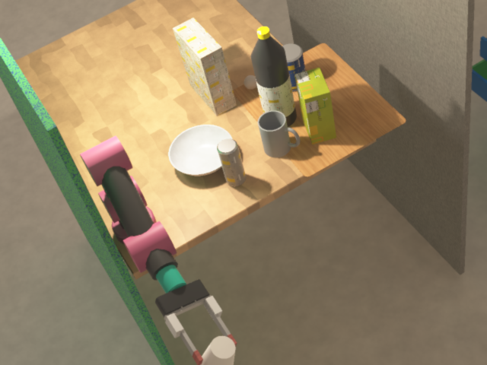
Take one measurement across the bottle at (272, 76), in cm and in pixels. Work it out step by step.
Real span ≈ 8.4 cm
Endpoints: (256, 80), (288, 74)
Apparent span = √((288 − 256)² + (80 − 74)²) = 33 px
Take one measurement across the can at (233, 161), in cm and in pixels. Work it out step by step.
Real span ≈ 5.2 cm
Endpoints: (221, 165), (241, 159)
Apparent span = √((241 − 221)² + (165 − 159)²) = 21 px
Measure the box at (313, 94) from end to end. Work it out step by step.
Real span ≈ 19.3 cm
Endpoints: (309, 70), (322, 141)
Apparent span = √((322 − 309)² + (141 − 70)²) = 72 px
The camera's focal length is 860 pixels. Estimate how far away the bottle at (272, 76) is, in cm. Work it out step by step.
Distance = focal length × real span / apparent span = 860 × 8.4 / 33 = 218.9 cm
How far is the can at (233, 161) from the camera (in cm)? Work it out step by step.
Distance = focal length × real span / apparent span = 860 × 5.2 / 21 = 213.0 cm
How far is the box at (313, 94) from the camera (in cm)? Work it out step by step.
Distance = focal length × real span / apparent span = 860 × 19.3 / 72 = 230.5 cm
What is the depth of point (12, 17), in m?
4.44
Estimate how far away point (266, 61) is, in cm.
215.4
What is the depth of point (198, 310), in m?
3.11
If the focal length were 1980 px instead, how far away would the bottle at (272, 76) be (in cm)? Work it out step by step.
Distance = focal length × real span / apparent span = 1980 × 8.4 / 33 = 504.0 cm
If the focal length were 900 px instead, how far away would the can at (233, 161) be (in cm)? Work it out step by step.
Distance = focal length × real span / apparent span = 900 × 5.2 / 21 = 222.9 cm
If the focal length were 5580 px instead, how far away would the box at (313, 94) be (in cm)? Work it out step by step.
Distance = focal length × real span / apparent span = 5580 × 19.3 / 72 = 1495.8 cm
